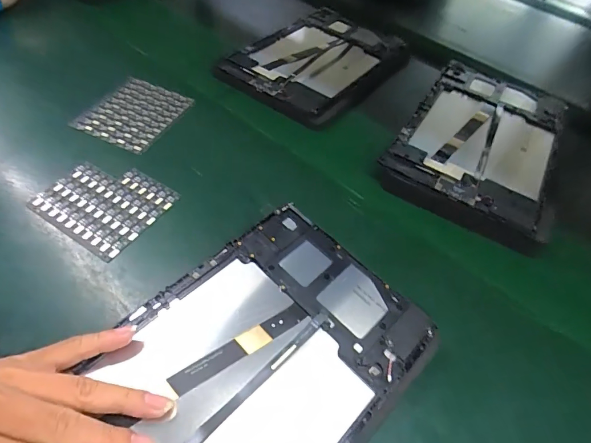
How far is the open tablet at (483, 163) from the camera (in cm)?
41.5
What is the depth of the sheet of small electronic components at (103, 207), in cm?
33.1
